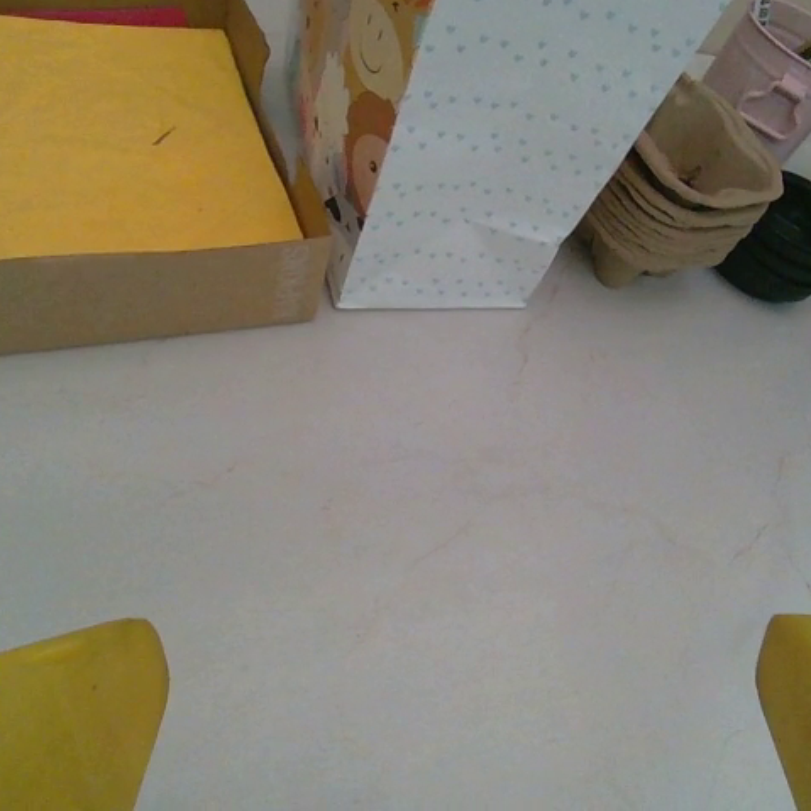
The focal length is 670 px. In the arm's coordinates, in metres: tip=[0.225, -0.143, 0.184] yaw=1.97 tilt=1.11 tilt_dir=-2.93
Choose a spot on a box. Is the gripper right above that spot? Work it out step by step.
Box: pixel (26, 303)
Spot straight below the gripper: (293, 785)
Offset right in the image ≈ -0.127 m
Offset up in the image ≈ 0.154 m
Image right, in the arm's axes = (cos(yaw), sin(yaw)) = (cos(1.97), sin(1.97)) = (-0.389, 0.921)
Image up, in the arm's axes = (-sin(yaw), cos(yaw)) = (-0.921, -0.389)
Move = offset right · image right + offset up · image up = -0.127 · (-0.389, 0.921) + 0.154 · (-0.921, -0.389) = (-0.092, -0.177) m
Target = tip + move = (0.225, -0.143) + (-0.092, -0.177) = (0.133, -0.320) m
Length of the move = √((-0.092)² + (-0.177)²) = 0.199 m
Lined up (within 0.02 m)? 0.199 ≥ 0.02, so no
